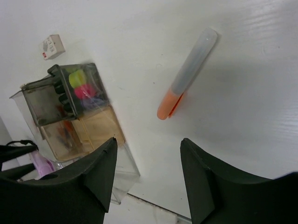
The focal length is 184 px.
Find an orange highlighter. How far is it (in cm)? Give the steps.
Pixel: (186, 75)
Endpoints: (161, 119), (214, 30)
Apparent span = √((214 - 161)² + (119 - 30)²) = 104 px
Physical span ≈ 11.7 cm
Distance from the camera = focal length · physical span / apparent span = 184 · 11.7 / 104 = 20.7 cm
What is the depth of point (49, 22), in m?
0.323
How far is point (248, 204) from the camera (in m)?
0.053
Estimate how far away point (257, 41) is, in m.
0.164
